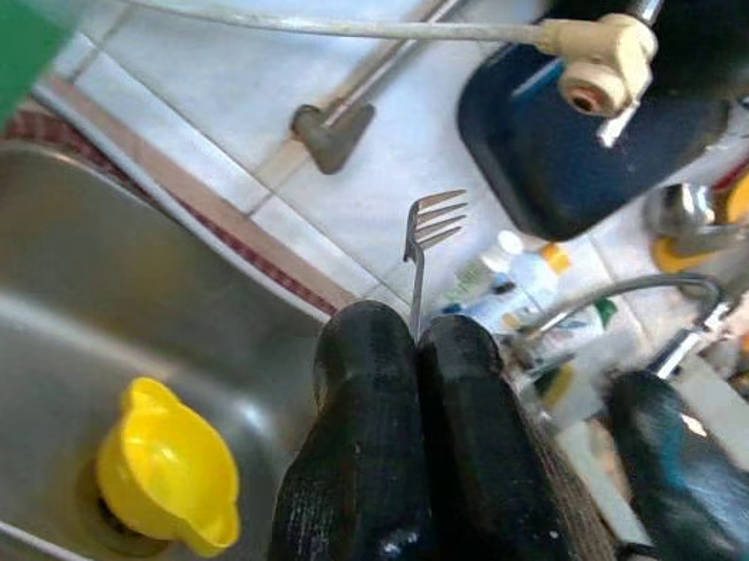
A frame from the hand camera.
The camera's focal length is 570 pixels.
1. how wide would u say the yellow funnel-like cup is
A rough figure will do. Don't use digits.
Eleven centimetres.
